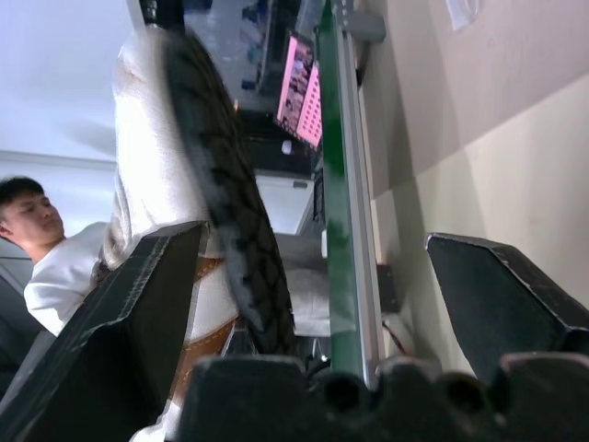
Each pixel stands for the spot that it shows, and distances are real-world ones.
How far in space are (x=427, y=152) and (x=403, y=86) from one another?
10.0cm

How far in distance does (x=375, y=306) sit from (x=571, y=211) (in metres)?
0.161

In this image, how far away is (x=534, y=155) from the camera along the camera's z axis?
0.711 ft

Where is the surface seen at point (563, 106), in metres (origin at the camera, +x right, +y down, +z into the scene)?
(0.152, -0.062, 0.199)

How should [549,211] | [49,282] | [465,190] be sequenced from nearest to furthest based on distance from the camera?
[549,211] → [465,190] → [49,282]

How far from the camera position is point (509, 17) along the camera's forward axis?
0.804 ft

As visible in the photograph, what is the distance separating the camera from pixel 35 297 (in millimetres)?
924

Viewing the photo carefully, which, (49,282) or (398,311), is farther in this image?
(49,282)

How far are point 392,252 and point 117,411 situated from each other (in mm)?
352

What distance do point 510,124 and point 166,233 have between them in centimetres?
24.2

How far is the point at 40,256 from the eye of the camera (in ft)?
3.236

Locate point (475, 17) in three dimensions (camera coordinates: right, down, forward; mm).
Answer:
(145, -157, 281)

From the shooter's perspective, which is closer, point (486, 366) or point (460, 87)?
point (486, 366)

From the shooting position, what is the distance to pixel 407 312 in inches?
13.68

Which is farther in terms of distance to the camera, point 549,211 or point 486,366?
point 549,211

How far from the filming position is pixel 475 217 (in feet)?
0.870

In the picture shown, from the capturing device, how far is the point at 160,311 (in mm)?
70

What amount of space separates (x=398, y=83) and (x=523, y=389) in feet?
1.334

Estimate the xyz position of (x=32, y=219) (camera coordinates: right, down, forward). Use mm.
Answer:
(-695, 2, 976)

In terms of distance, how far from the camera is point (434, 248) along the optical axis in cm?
10.4

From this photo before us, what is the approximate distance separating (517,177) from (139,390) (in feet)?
0.799

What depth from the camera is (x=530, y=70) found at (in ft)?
0.736

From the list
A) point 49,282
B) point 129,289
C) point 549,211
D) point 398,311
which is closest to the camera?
point 129,289
